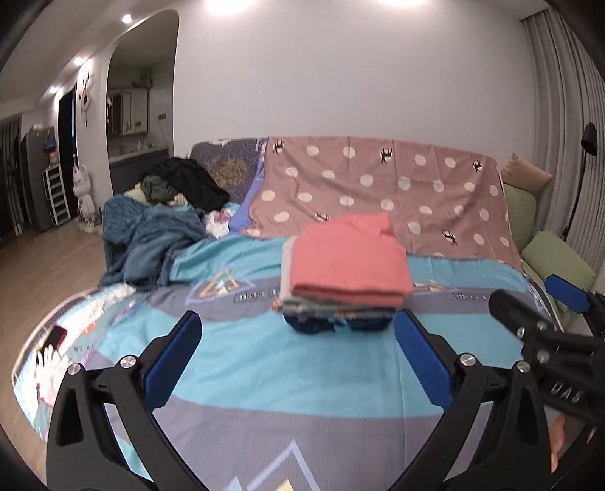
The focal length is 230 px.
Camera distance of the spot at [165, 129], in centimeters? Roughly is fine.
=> 277 cm
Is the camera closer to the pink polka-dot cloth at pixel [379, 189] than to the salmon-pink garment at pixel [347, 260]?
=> no
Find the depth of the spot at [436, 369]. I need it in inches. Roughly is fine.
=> 3 in
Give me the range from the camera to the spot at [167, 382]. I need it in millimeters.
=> 70 mm
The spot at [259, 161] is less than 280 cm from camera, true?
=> yes
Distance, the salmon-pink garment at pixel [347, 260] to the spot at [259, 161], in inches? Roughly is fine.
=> 41 in
